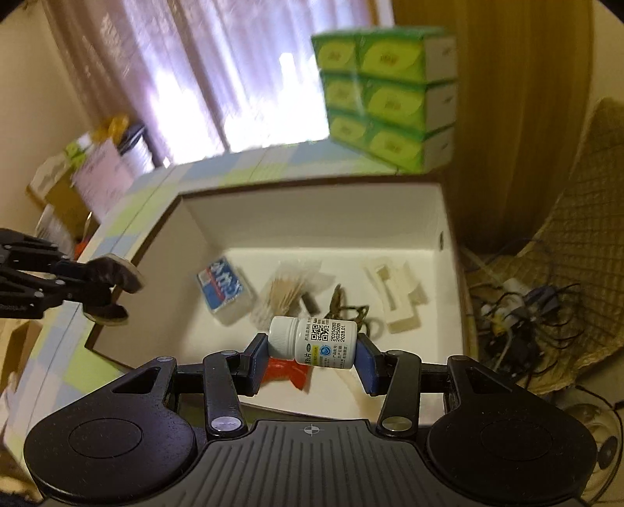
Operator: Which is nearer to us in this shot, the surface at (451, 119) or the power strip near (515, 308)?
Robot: surface at (451, 119)
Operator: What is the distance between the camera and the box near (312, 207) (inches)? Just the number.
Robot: 13.6
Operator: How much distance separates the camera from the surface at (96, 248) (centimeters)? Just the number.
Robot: 56.7
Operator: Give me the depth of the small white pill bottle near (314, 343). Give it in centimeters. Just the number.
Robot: 13.1
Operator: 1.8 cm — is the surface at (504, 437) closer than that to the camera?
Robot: no
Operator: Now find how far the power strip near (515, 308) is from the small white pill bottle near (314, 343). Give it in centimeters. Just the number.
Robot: 57.8
